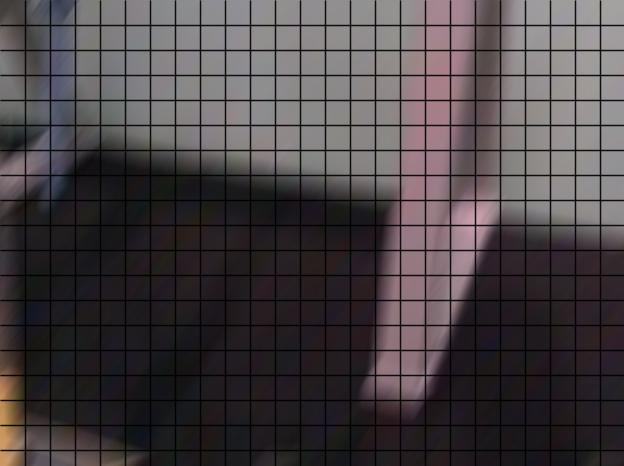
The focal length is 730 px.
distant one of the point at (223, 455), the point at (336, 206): point at (336, 206)
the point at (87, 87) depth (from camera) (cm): 51.9
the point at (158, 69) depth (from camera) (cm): 49.1
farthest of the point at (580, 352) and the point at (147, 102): point at (147, 102)
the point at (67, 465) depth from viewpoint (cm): 20.7
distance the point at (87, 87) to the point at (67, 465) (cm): 36.1
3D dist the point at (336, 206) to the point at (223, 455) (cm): 20.0
